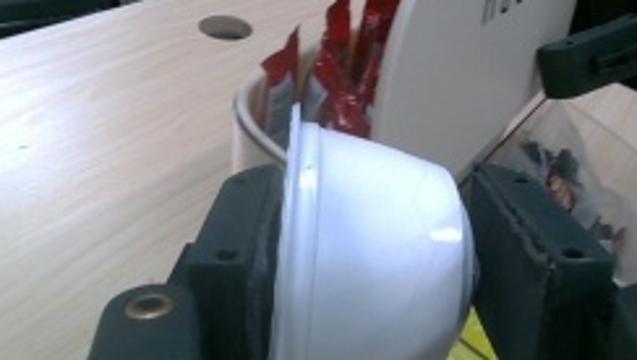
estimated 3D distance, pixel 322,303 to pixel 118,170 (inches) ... 12.5
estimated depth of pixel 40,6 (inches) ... 40.3
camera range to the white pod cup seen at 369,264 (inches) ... 3.1
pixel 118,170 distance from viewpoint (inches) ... 14.4
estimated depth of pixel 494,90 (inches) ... 8.0
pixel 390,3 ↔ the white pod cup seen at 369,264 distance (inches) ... 7.6
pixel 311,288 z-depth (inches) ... 3.0
